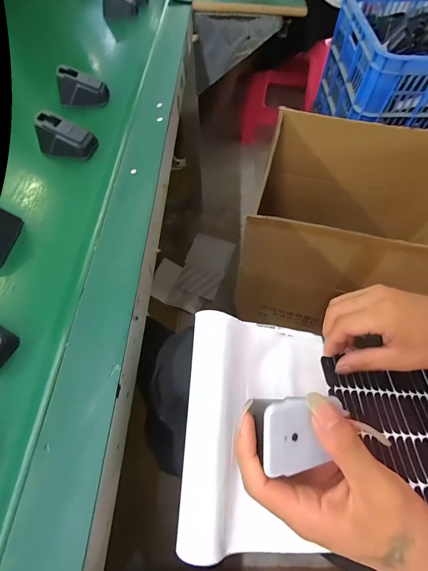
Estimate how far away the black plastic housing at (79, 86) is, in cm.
42.4
